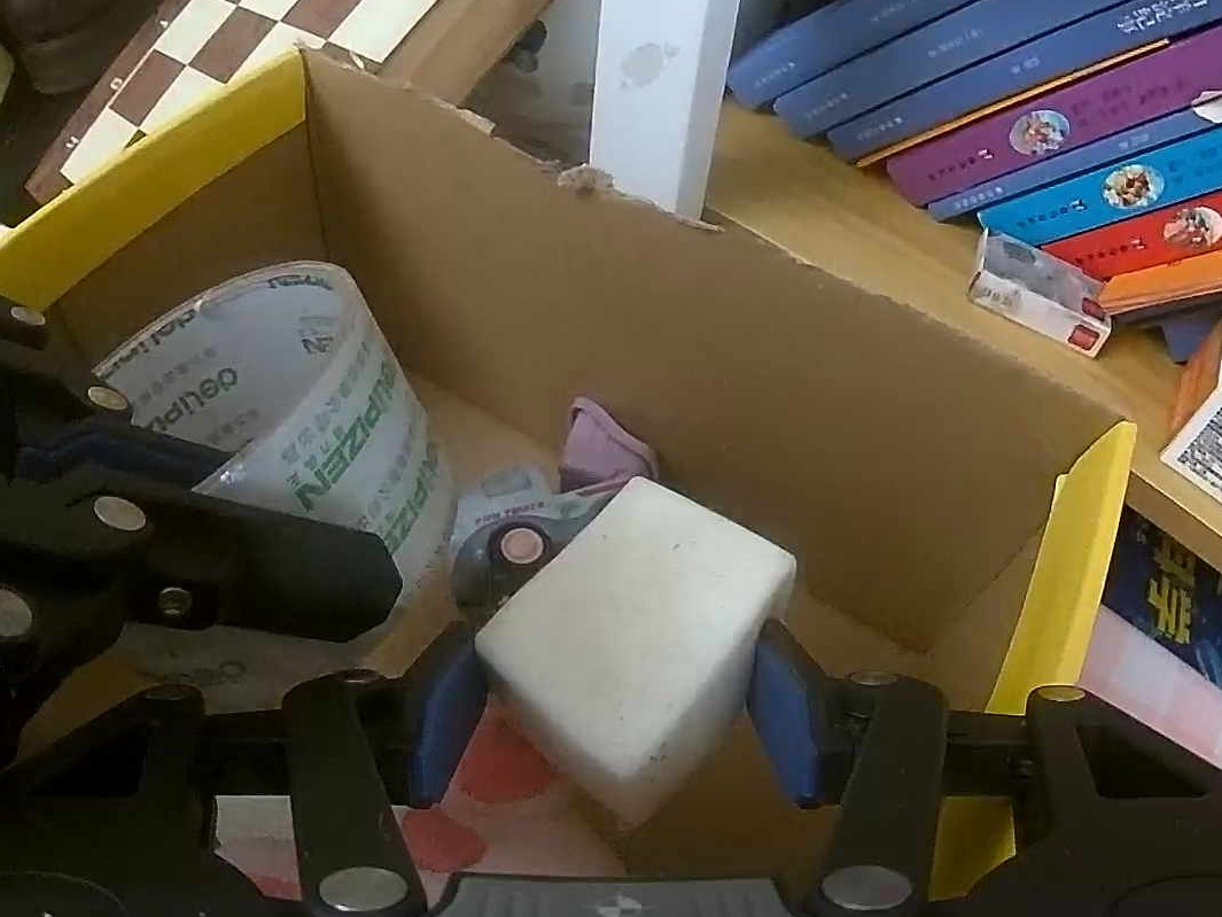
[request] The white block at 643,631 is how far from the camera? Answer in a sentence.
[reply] Along the camera's viewing axis, the white block at 643,631 is 13.6 cm out.
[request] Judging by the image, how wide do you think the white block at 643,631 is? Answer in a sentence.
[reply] Side to side, the width of the white block at 643,631 is about 5.1 cm.
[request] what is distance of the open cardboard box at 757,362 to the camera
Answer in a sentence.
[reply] The z-distance from the camera to the open cardboard box at 757,362 is 20.3 cm.
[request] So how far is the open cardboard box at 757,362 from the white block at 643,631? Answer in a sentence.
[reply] Between the open cardboard box at 757,362 and the white block at 643,631, the distance is 8.8 cm.
